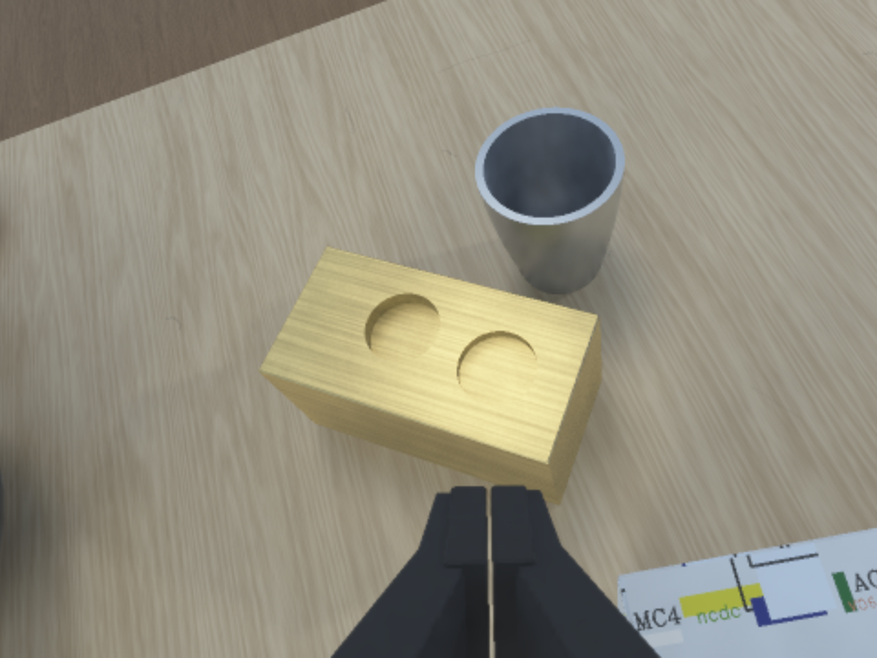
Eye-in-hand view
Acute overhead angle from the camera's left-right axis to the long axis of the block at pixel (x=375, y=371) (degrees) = 23
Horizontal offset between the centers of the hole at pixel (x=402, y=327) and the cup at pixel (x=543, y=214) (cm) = 6.8
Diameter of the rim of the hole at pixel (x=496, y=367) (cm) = 2.3
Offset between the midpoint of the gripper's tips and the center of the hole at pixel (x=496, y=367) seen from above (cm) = 5.3
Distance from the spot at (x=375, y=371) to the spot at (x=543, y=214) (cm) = 9.9
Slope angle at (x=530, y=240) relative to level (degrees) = 85
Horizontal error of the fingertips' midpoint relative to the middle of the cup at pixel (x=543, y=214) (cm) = 11.9
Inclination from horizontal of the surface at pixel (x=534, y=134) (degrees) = 86
